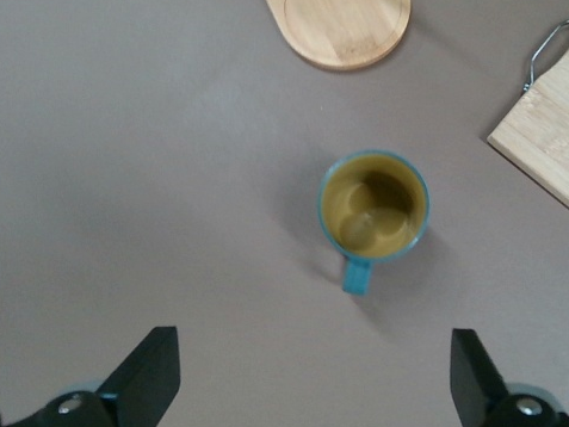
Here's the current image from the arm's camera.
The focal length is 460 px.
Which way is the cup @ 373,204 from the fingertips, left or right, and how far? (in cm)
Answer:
3.8 centimeters right
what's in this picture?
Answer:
a blue-rimmed mug with a yellowish inside sits between two dark gripper fingers and two partly visible wooden boards, seen from above.
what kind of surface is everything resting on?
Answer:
a plain, smooth greyish surface
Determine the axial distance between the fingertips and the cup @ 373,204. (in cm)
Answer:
26.8 centimeters
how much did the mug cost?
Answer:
there's no way to tell its price from the photo.
